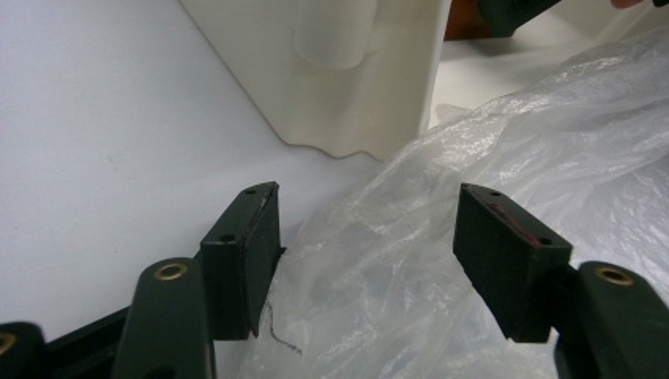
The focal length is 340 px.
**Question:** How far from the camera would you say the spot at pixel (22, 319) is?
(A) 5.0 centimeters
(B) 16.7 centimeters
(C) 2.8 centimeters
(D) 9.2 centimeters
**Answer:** (D)

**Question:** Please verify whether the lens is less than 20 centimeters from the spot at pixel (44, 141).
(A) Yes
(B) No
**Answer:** (A)

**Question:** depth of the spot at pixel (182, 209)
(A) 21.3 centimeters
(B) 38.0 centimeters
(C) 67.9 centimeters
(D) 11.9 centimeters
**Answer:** (D)

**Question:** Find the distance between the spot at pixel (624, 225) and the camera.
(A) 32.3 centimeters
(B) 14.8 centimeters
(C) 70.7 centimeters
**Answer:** (B)

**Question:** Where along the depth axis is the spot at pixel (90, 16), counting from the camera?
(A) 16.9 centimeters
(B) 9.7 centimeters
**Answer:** (A)

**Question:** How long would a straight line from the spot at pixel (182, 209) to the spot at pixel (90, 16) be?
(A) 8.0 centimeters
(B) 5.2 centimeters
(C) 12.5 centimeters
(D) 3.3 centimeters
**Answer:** (C)

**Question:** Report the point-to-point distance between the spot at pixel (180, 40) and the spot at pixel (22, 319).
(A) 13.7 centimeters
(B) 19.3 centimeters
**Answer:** (A)

